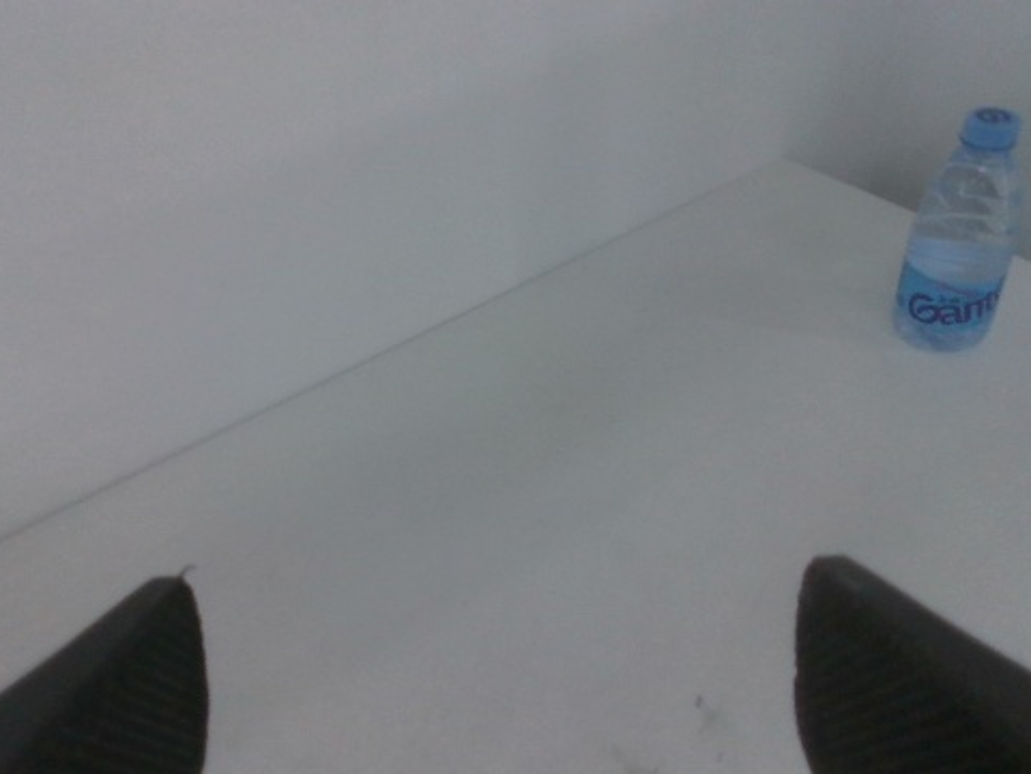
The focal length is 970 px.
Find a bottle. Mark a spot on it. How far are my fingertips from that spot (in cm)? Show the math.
Where the fingertips would meet: at (512, 626), depth ≈ 11.9 cm
Bottle: at (965, 235), depth ≈ 61.6 cm
Forward = object depth − fingertip depth = 61.6 − 11.9 = 49.7 cm
Right of the fingertips ≈ 30.1 cm
Down from the fingertips ≈ -12.8 cm
Distance = √(forward² + right² + down²) = √(49.7² + 30.1² + (-12.8)²) = 59.5 cm
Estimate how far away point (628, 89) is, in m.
0.739
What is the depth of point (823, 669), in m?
0.110
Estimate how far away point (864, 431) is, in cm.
61.9
